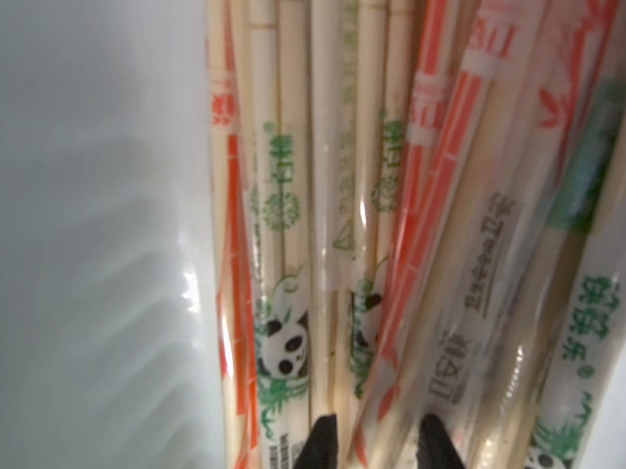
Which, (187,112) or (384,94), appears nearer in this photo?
(384,94)

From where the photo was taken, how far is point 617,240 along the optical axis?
0.222 ft

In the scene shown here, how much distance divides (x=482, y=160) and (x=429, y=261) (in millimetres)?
21

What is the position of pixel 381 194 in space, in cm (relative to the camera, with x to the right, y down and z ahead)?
(1.4, -0.8, 7.9)

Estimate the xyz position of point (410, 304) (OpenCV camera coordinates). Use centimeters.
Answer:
(2.0, 1.3, 8.0)

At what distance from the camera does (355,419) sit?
92 mm

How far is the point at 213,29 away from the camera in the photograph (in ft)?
0.258

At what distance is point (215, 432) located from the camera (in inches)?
5.85

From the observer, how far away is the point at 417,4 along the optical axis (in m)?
0.069

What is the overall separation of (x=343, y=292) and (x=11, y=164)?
65mm

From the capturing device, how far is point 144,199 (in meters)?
0.106

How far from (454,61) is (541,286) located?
0.045 m

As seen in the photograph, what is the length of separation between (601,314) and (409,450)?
0.050 meters

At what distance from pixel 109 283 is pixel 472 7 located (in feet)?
0.315

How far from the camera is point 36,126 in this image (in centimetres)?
8.2

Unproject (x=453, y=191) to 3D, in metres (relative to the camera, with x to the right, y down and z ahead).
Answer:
(0.026, -0.008, 0.072)

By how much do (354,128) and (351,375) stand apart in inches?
2.04

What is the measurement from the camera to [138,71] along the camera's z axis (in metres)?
0.096

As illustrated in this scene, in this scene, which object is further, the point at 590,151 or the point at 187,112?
the point at 187,112

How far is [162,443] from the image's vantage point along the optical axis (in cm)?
13.0

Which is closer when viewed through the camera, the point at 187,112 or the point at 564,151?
the point at 564,151
